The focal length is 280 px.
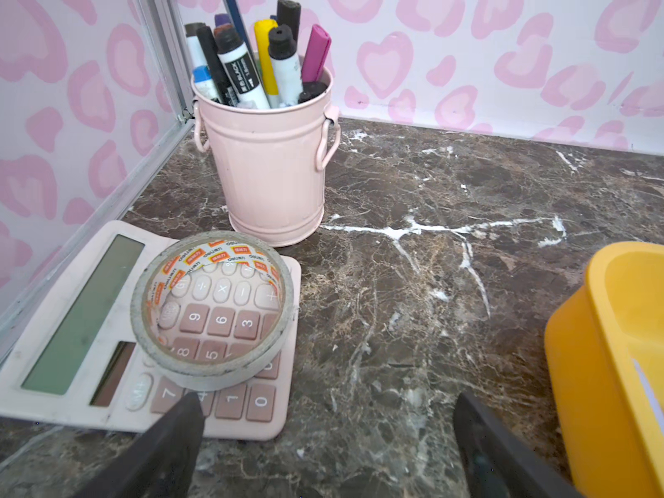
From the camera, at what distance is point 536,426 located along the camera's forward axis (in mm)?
176

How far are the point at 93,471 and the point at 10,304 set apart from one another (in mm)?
194

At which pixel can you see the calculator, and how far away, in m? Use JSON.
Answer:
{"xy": [79, 328], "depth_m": 0.159}

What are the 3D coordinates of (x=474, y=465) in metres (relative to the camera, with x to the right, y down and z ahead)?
(0.042, 0.060, 0.084)

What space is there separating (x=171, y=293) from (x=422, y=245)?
0.206 meters

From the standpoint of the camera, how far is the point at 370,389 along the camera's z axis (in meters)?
0.182

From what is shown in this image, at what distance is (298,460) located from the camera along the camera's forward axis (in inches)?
6.19

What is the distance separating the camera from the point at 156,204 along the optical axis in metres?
0.269

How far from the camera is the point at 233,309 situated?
0.613 feet

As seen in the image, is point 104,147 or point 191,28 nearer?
point 191,28

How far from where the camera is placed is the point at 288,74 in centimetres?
16.2

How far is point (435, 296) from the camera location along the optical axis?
8.94 inches

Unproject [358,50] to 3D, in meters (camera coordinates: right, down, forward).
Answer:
(0.035, -0.248, 0.371)

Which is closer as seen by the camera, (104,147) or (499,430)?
(499,430)

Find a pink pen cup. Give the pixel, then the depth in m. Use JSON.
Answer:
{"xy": [274, 173], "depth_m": 0.193}

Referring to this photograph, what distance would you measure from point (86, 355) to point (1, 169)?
19.5 cm

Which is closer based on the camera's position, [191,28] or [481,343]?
[191,28]

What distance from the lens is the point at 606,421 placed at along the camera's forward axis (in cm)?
13.5

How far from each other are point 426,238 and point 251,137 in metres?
0.175
